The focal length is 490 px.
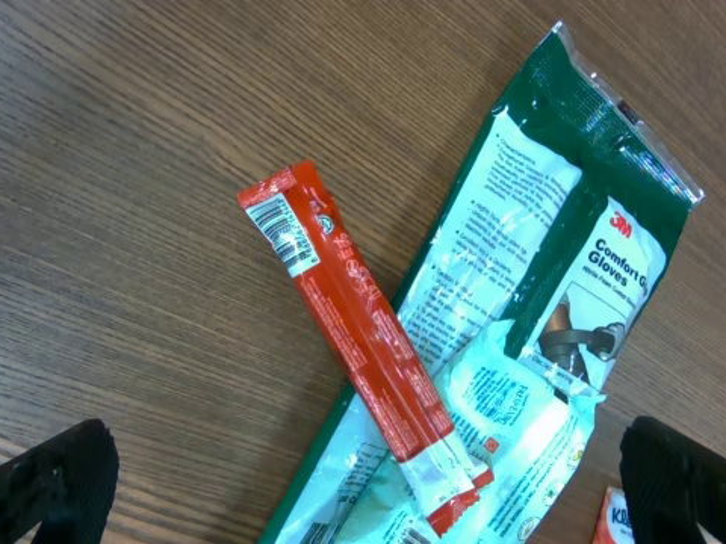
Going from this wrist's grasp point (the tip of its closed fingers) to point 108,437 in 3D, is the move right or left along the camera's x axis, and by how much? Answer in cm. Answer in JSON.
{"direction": "left", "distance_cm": 4.6}

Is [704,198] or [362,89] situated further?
[704,198]

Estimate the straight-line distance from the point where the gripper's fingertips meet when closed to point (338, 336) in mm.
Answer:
97

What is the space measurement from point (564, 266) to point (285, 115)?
0.476 ft

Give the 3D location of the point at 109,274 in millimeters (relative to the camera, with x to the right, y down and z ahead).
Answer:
(-92, 1, 179)

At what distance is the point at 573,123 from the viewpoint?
0.231 m

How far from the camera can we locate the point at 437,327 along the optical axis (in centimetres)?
21.2

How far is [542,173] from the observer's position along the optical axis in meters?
0.227

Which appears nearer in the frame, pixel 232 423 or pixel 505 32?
pixel 232 423

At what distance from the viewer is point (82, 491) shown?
0.079m

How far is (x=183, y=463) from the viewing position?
0.641ft

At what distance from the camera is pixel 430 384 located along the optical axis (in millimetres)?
193

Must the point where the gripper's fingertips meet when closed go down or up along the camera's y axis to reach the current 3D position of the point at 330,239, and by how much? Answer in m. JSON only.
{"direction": "up", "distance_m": 0.047}

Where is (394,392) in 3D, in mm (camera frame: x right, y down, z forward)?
(12, 47, 191)

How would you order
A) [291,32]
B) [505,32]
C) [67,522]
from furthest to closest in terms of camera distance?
[505,32] > [291,32] > [67,522]

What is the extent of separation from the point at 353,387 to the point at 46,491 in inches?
5.73

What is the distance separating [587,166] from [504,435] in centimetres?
13.3

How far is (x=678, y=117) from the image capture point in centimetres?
26.9

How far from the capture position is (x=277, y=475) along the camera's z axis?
0.686 ft

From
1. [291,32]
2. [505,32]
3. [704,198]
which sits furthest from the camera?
[704,198]

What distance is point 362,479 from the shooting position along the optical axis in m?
0.210

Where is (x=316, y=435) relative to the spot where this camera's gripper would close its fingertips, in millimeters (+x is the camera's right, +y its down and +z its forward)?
(-21, 37, 118)

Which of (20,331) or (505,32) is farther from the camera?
(505,32)

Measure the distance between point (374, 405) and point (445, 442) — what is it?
0.031m

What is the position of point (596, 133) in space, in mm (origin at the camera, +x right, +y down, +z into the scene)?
(114, -67, 236)

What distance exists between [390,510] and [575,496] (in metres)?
0.133

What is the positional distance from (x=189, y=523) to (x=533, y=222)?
0.196 metres
